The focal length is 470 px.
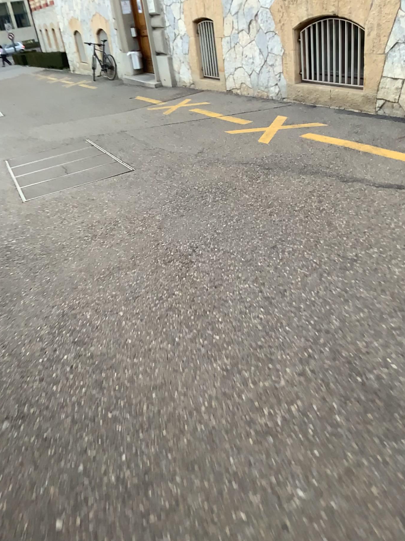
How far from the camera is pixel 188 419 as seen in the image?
5.99 feet

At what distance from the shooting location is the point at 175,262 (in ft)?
9.86

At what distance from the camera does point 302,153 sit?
15.0 ft

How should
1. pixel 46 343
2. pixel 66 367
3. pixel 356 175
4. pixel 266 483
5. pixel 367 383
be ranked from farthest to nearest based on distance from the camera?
pixel 356 175 > pixel 46 343 > pixel 66 367 > pixel 367 383 > pixel 266 483

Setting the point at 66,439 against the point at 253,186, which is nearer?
the point at 66,439

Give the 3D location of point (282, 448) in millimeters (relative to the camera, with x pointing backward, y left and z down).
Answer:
(-1627, -274, 606)

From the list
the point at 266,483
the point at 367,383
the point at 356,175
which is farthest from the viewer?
the point at 356,175

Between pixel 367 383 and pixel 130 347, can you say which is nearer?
pixel 367 383

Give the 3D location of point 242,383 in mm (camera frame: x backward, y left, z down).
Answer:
(-1941, -164, 460)

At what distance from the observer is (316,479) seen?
4.92ft

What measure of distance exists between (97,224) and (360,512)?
301 centimetres

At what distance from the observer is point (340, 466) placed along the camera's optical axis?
1528 millimetres

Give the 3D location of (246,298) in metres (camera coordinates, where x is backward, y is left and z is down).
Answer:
(-2.50, -0.24, 0.15)

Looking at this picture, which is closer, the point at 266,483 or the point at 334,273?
the point at 266,483

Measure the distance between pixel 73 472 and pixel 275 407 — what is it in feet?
2.53

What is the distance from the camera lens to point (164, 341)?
2.29 metres

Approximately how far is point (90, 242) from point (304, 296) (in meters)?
1.81

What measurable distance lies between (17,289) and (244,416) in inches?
76.5

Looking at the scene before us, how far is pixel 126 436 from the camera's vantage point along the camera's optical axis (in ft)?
5.92

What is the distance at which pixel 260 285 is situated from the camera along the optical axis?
2.60 meters

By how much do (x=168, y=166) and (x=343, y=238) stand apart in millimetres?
2550

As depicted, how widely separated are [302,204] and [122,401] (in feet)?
6.93

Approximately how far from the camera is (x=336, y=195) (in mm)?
3506
